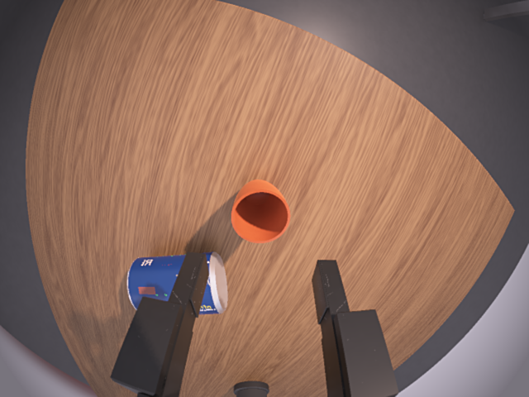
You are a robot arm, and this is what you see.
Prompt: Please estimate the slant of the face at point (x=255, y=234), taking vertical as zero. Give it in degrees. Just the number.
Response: 3

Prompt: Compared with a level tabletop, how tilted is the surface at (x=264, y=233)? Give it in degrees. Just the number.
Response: 87

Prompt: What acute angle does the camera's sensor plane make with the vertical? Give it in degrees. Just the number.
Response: 69

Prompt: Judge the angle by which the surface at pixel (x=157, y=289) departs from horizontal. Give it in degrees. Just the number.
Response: 35

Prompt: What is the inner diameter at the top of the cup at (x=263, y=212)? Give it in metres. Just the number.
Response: 0.046

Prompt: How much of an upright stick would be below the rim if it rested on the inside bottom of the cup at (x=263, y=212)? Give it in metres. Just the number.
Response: 0.063

